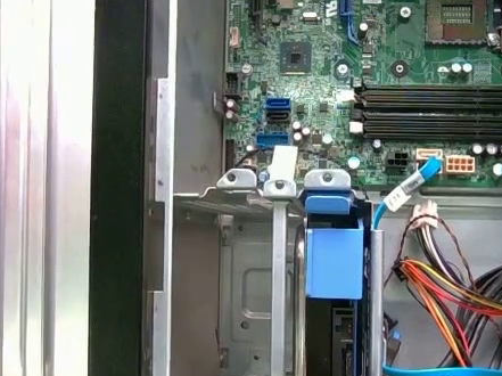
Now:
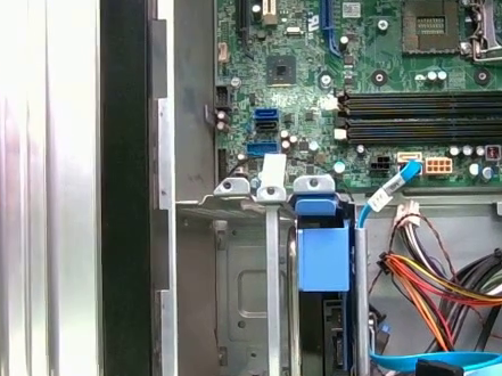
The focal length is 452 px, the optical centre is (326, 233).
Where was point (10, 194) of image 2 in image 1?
[9, 178]
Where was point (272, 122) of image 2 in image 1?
[284, 112]
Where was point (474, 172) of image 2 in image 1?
[497, 172]
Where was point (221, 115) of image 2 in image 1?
[230, 103]
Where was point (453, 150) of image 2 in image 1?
[476, 149]
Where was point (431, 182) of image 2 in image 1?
[451, 182]
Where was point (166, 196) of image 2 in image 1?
[163, 187]
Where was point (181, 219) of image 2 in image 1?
[181, 212]
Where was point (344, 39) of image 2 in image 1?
[363, 26]
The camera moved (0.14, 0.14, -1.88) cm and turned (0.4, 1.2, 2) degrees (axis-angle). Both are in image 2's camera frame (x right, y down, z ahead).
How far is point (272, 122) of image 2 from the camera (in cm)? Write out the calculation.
Same point in image 1: (284, 112)
Lens distortion: small
Corrected for the turn = (284, 112) rotated by (-0.4, -1.2, -2) degrees = (270, 117)
Parallax in y = 117 - 122 = -5 px, too small to triangulate
Depth ≈ 32.3 cm
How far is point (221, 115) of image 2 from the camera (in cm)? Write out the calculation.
Same point in image 1: (230, 103)
Lens distortion: small
Corrected for the turn = (230, 103) rotated by (-0.4, -1.2, -2) degrees = (216, 109)
Parallax in y = 109 - 115 = -6 px, too small to triangulate
Depth ≈ 32.0 cm
